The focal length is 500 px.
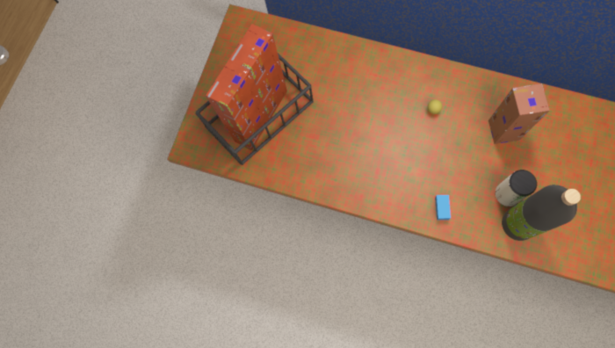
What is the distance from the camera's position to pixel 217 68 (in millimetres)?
1442

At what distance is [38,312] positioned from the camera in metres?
1.913

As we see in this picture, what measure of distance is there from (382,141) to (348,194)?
0.175 metres

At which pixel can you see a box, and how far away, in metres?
(249, 86), 1.140 metres

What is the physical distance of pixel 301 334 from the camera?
182.1 cm

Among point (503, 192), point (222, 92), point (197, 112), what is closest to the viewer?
point (222, 92)

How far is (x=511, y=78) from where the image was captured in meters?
1.371

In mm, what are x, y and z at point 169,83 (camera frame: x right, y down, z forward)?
(-587, -382, 2140)

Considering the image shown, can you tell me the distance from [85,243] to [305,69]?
3.846 ft

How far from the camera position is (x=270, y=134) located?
133.9 cm

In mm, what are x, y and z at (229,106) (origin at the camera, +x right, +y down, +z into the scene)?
(-170, -147, 1095)

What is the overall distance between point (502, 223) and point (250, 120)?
0.693 m

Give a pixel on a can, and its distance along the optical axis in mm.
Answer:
[516, 187], 1164 mm

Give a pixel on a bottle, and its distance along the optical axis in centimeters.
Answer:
[540, 213], 102.9 centimeters

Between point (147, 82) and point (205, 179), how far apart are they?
513mm

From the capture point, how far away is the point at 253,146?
1.314m

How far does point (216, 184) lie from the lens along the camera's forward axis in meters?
2.002

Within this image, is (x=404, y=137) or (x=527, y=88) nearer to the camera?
(x=527, y=88)

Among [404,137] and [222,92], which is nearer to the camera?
[222,92]

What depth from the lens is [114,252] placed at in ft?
6.417
